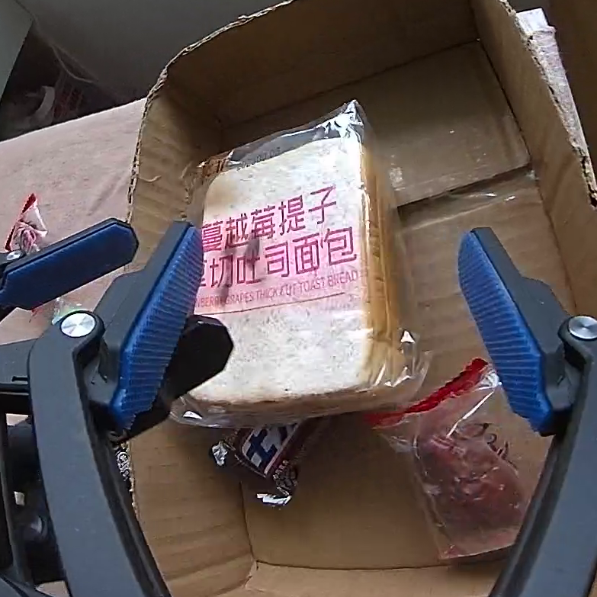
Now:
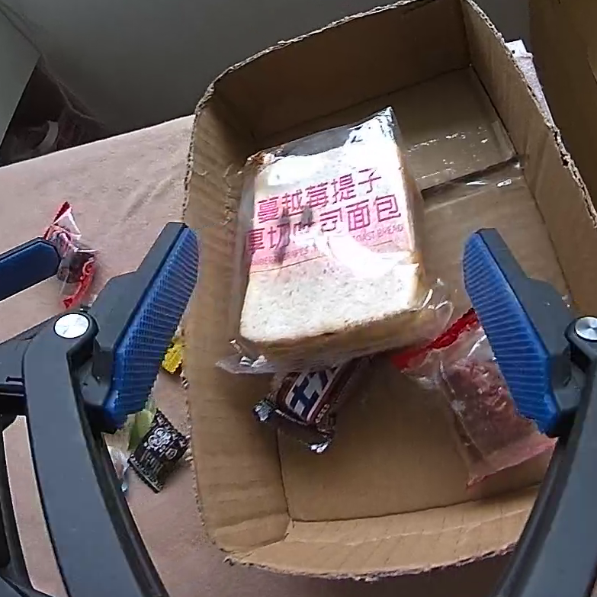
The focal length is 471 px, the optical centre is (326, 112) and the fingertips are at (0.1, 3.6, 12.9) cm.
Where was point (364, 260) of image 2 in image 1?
[311, 313]
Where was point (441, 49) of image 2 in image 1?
[440, 20]
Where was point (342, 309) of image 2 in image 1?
[284, 374]
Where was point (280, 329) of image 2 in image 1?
[220, 389]
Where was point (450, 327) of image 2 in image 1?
[429, 395]
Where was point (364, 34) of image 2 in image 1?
[343, 4]
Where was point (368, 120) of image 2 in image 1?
[338, 122]
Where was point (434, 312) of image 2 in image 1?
[393, 388]
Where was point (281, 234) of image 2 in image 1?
[224, 269]
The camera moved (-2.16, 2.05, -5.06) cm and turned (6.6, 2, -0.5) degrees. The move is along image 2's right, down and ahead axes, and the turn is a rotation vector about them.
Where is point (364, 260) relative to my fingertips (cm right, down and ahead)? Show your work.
Same point in image 1: (311, 313)
Lens distortion: significant, but it mostly cancels in the depth
With the camera's turn undone = (311, 313) rotated by (-6.6, -2, 0.5) degrees = (291, 381)
Shift in y = 381 - 260 = 121 px
Pixels from centre = 381 - 112 = 269 px
Depth = (focal length · move down - pixels from centre · move ahead) / shift = (471 · 2.05 - 269 · (-5.06)) / 121 = (965.55 - (-1361.14)) / 121 = 2326.69 / 121 = 19.2 cm
Right of the camera ≈ 1.6 cm
Down from the camera ≈ 6.3 cm
Offset = (right, down, depth) - fingertips = (1.6, 6.3, 19.2) - (0.1, 3.6, 12.9) = (1.5, 2.7, 6.3) cm
Between the fingers? no
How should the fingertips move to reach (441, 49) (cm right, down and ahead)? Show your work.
Same point in image 1: (440, 20)
Lens distortion: small
With the camera's turn undone = (440, 20) rotated by (-6.6, -2, 0.5) degrees = (422, 77)
Shift in y = 77 - 49 = 28 px
Pixels from centre = 77 - 112 = -35 px
Depth = (focal length · move down - pixels from centre · move ahead) / shift = (471 · 2.05 - (-35) · (-5.06)) / 28 = (965.55 - 177.1) / 28 = 788.45 / 28 = 28.2 cm
Right of the camera ≈ 7.1 cm
Down from the camera ≈ -3.9 cm
Offset = (right, down, depth) - fingertips = (7.1, -3.9, 28.2) - (0.1, 3.6, 12.9) = (7.0, -7.5, 15.3) cm
Between the fingers? no
